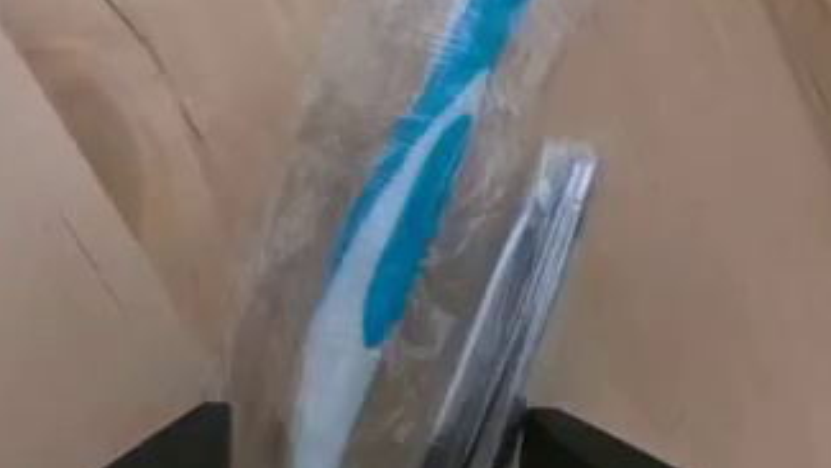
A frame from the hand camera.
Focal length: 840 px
<question>what is distance of the wrapped toothbrush at (397, 262) to the camera</question>
<answer>~4.2 inches</answer>
<question>In image space from the wrist cam, does the gripper go up or down toward the wrapped toothbrush at (397, 262)?</question>
<answer>Up</answer>
